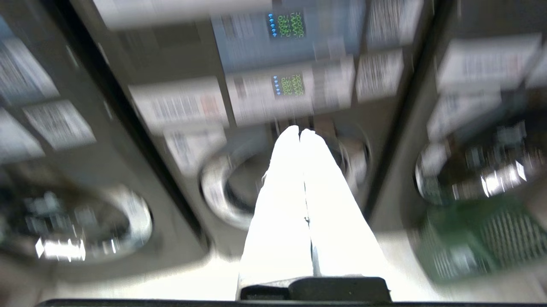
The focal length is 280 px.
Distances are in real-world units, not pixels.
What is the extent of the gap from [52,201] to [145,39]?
62.2 cm

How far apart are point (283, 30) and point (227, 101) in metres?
0.197

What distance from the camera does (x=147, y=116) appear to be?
0.647 meters

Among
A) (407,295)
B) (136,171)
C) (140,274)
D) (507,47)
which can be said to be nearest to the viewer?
(507,47)

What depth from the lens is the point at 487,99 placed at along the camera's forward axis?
2.504ft

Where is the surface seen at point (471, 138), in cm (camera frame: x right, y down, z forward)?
(62.9, -5.7, 89.4)

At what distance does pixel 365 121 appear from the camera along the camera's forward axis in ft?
2.595

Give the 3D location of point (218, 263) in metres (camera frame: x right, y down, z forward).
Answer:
(-0.264, 0.510, 1.340)

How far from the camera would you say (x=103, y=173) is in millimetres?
764

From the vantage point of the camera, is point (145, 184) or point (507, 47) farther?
point (145, 184)

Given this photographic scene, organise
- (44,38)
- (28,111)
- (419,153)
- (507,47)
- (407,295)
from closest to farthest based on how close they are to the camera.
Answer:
(44,38), (28,111), (507,47), (419,153), (407,295)

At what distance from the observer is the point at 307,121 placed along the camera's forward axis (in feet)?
2.425

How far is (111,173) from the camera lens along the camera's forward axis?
30.39 inches

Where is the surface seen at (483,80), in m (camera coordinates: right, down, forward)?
(0.529, -0.192, 0.707)

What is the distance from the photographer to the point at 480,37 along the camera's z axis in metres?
0.614

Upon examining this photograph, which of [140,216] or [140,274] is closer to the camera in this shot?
[140,216]

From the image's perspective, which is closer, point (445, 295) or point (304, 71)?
point (304, 71)

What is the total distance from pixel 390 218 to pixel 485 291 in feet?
1.544

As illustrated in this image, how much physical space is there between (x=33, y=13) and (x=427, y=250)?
4.762 feet

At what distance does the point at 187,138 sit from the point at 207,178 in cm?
18.3

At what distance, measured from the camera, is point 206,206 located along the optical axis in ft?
3.175

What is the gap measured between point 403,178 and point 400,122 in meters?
0.271

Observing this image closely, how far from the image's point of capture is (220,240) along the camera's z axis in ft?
3.865
